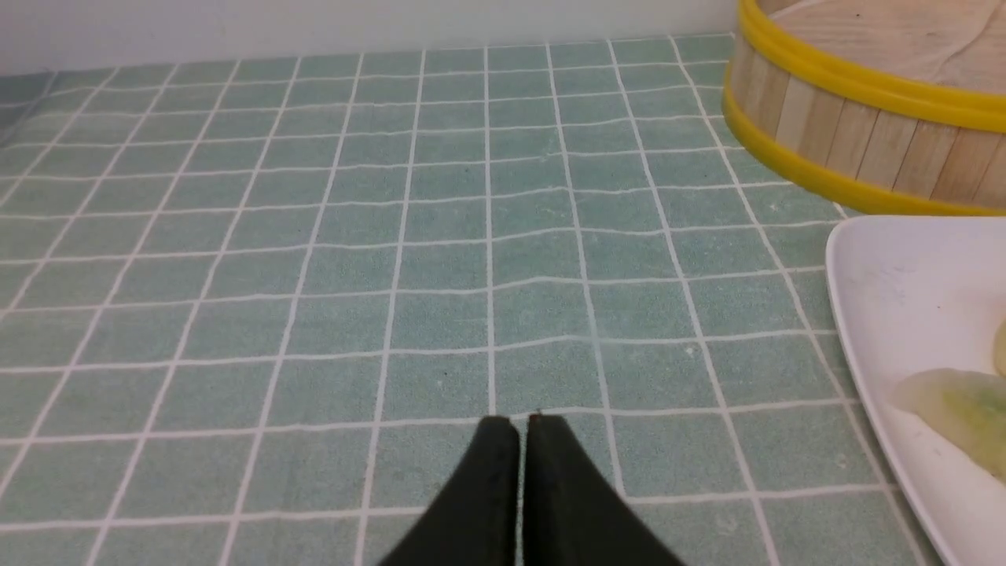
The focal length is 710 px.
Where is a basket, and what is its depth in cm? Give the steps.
Position in the image: (882, 138)
Endpoints: (830, 199), (888, 73)
Size in the image = sqrt((888 - 830)^2 + (199 - 73)^2) = 139 px
Actual size ≈ 7.1 cm
Distance = focal length * actual size / size in the image = 710 * 7.1 / 139 = 36.3 cm
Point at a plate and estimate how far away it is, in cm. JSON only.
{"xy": [916, 266], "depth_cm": 32.7}
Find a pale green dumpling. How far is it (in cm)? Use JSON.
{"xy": [955, 398], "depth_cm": 25.8}
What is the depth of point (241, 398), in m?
0.298
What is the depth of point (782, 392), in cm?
28.9
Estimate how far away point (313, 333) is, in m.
0.325
